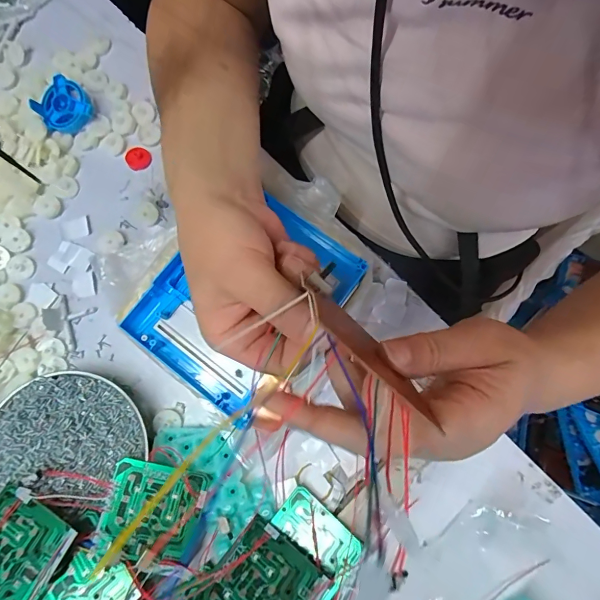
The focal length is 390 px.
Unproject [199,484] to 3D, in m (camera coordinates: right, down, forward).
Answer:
(-0.080, 0.147, 0.306)

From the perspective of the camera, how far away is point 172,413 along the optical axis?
1.094 feet

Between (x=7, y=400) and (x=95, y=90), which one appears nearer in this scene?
(x=7, y=400)

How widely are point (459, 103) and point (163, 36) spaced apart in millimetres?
225

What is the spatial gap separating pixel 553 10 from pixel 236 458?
340 mm

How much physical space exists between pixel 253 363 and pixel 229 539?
189 mm

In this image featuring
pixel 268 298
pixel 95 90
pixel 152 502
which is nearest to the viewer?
pixel 268 298

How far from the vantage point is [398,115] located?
25.0 centimetres

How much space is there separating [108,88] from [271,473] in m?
0.41

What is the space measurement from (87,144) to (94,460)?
0.30 m

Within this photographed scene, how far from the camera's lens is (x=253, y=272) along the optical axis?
0.611 ft

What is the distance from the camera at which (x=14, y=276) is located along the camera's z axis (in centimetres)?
36.1

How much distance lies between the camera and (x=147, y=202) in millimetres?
371

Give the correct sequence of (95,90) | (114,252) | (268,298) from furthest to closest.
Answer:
(95,90), (114,252), (268,298)

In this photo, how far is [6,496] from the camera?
0.952 ft

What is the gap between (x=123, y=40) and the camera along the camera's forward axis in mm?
407

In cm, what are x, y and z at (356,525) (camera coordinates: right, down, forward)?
(4.5, 17.8, 30.4)

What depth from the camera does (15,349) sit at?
338 mm

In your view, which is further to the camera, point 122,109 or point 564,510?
point 122,109

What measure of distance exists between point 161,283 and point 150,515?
0.18 metres

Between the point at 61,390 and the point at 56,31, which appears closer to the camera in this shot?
the point at 61,390

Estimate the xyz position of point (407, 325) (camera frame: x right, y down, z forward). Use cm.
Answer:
(9.7, 2.3, 34.7)

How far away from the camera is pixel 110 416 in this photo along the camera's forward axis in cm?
32.2
